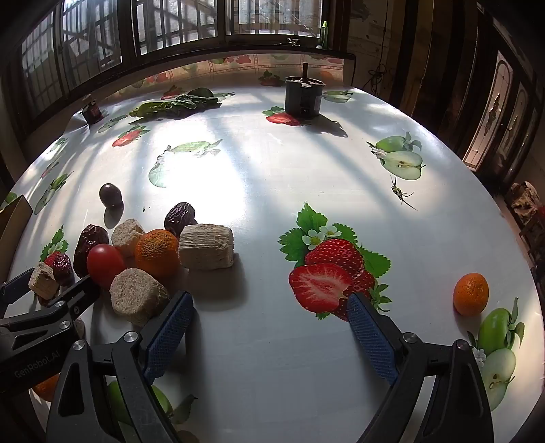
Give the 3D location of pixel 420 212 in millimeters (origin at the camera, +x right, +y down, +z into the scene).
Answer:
(147, -22, 163)

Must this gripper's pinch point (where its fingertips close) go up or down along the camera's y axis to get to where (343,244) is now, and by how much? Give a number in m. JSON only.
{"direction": "up", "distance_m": 0.030}

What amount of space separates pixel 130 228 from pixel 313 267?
132 millimetres

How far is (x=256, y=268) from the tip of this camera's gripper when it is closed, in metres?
0.02

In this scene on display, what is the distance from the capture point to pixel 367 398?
3.13 inches

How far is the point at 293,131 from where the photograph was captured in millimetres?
251

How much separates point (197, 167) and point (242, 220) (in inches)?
3.57

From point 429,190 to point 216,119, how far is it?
30.4 centimetres

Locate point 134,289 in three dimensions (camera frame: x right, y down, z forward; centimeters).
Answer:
(-7.0, 2.8, 9.0)

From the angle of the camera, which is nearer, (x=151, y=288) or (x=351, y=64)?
(x=151, y=288)

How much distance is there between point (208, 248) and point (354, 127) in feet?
0.94

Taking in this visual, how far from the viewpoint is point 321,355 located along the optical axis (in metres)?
0.10

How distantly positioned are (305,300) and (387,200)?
12.8 cm

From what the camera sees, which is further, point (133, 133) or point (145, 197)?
point (133, 133)

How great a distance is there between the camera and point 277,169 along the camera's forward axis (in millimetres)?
195

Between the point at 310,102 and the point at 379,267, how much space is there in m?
0.26

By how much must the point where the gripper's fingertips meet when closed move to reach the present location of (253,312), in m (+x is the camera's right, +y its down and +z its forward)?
(-0.010, 0.008, -0.016)

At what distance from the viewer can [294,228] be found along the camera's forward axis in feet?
0.49

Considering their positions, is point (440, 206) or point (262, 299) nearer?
point (262, 299)

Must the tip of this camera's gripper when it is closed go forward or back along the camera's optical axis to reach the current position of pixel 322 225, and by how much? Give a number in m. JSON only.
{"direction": "forward", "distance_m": 0.023}

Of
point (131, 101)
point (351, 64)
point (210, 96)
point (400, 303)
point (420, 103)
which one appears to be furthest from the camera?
point (351, 64)

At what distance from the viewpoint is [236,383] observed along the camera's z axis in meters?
0.09

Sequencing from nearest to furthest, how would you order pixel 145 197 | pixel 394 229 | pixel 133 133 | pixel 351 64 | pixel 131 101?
1. pixel 394 229
2. pixel 145 197
3. pixel 133 133
4. pixel 131 101
5. pixel 351 64

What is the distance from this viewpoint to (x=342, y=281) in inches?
4.91

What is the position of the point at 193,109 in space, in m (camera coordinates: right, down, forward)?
(-0.140, -0.231, 0.317)

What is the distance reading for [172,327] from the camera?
84 millimetres

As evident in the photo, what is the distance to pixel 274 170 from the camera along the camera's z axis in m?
0.19
